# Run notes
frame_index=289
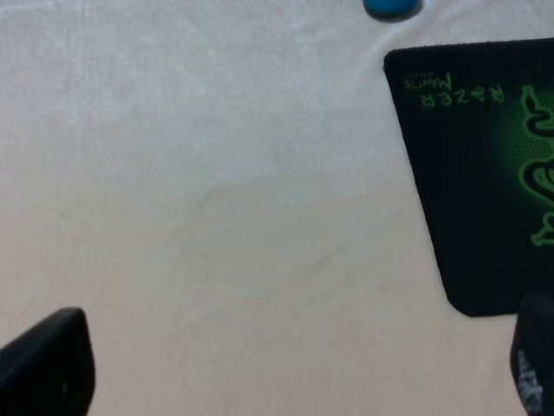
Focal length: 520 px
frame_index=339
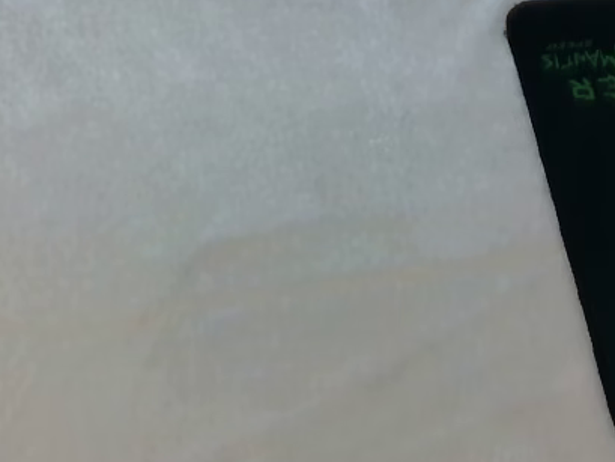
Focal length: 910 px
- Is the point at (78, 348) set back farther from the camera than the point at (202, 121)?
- No.
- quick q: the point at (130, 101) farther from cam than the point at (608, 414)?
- Yes.
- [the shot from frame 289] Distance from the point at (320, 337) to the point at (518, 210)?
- ~0.182 m.
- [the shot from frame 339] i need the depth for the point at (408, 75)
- ~0.463 m.
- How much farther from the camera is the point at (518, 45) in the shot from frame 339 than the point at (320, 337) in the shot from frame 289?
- 0.120 m.
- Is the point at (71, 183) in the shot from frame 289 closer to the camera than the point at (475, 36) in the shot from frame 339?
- Yes.
